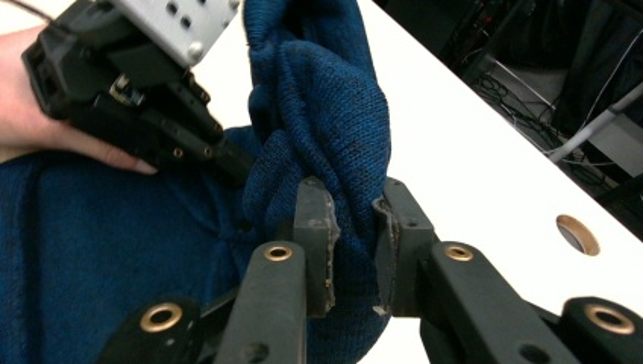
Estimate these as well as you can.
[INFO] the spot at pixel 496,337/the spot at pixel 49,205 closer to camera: spot at pixel 496,337
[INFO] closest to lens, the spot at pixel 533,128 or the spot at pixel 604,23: spot at pixel 604,23
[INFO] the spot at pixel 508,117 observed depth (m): 1.88
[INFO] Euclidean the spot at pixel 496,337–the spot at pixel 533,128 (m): 2.22
